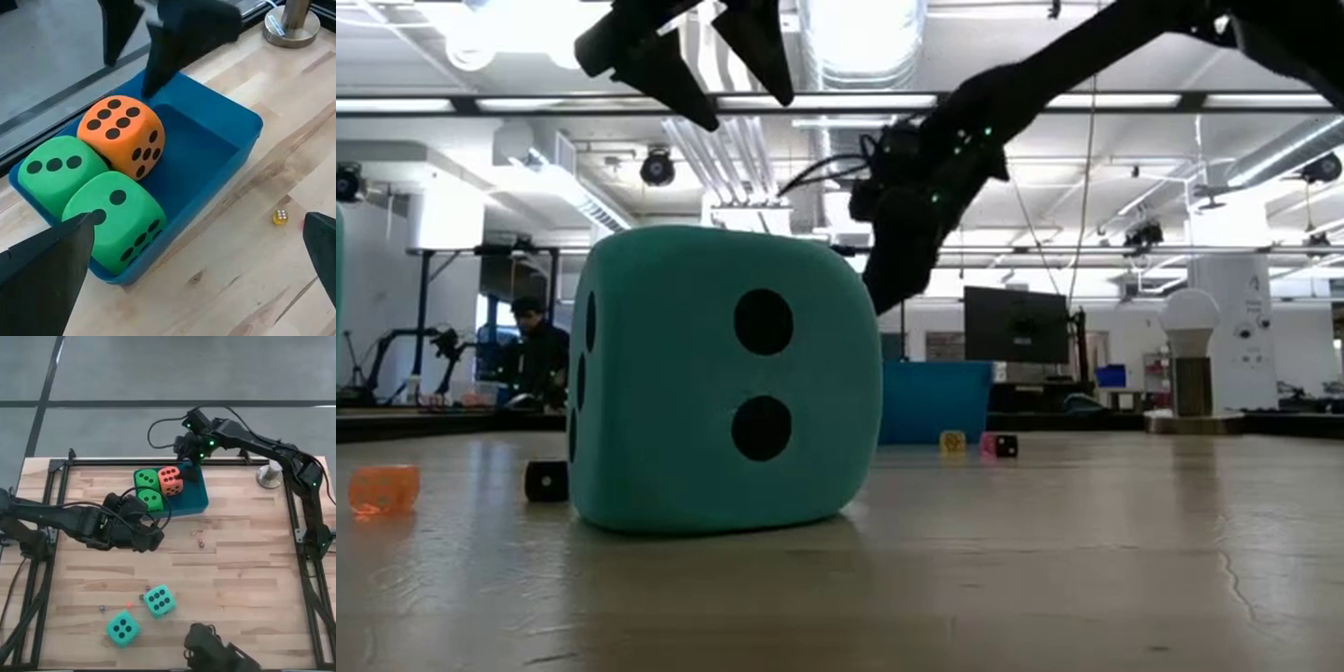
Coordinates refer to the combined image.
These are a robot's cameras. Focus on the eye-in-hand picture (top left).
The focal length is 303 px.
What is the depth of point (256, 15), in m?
0.565
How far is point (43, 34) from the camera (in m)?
2.134
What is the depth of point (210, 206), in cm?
37.5
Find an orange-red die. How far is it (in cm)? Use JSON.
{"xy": [122, 137], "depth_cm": 33.5}
